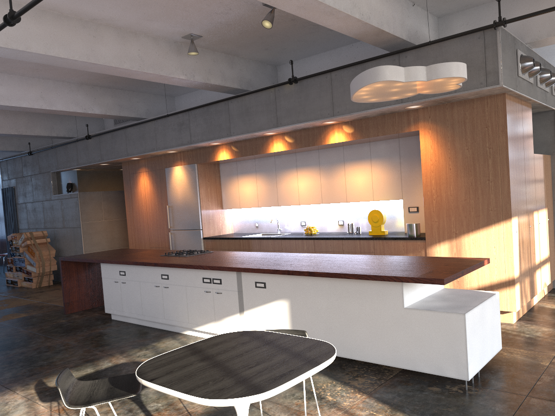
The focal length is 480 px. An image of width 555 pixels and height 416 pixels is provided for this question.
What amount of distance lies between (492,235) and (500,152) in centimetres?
98

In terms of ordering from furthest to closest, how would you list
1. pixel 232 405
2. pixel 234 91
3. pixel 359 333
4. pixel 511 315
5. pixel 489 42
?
pixel 234 91, pixel 511 315, pixel 489 42, pixel 359 333, pixel 232 405

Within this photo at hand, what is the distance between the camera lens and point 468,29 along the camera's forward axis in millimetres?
6256

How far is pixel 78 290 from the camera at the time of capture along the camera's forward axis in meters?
8.21

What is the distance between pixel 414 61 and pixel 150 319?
4.84 m

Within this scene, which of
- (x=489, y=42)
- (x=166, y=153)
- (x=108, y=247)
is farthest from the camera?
(x=108, y=247)

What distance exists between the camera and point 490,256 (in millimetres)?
5765

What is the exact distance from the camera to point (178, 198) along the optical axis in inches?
369

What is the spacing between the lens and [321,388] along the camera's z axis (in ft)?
13.9

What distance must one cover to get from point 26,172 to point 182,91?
581 centimetres

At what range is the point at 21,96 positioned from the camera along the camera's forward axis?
7807mm

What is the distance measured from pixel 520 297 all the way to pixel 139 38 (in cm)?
580

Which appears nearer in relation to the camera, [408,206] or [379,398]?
[379,398]

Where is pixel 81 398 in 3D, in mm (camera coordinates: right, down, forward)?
(-1181, 984, 2615)

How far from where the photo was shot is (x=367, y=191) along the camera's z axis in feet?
24.2

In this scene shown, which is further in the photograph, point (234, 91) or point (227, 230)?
point (227, 230)

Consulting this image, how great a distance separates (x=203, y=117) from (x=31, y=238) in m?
5.98

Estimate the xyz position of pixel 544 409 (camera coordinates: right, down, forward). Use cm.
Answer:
(182, 141, 354)

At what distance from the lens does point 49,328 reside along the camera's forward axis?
7136 mm

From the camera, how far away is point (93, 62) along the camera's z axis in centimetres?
575

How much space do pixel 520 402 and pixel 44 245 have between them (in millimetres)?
11036

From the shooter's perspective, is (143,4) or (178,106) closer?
(143,4)

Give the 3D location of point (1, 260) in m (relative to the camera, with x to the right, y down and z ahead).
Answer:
(-10.43, 1.49, 16.87)
